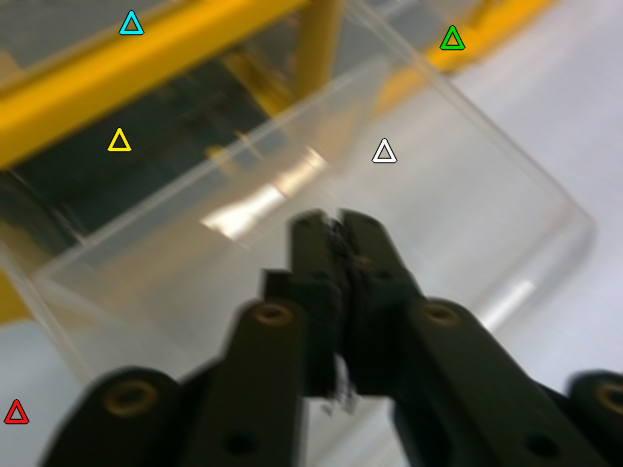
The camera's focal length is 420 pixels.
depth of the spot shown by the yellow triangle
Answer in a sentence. I'd say 184 mm.
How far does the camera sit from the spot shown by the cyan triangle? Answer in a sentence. Its depth is about 92 mm.
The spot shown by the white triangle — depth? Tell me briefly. Close to 230 mm.
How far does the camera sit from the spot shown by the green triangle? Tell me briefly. Maybe 232 mm.
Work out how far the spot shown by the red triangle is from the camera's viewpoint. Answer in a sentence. It's roughly 166 mm from the lens.
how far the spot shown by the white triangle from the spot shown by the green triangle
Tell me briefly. roughly 72 mm
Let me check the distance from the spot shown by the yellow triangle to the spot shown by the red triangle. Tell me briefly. About 122 mm.
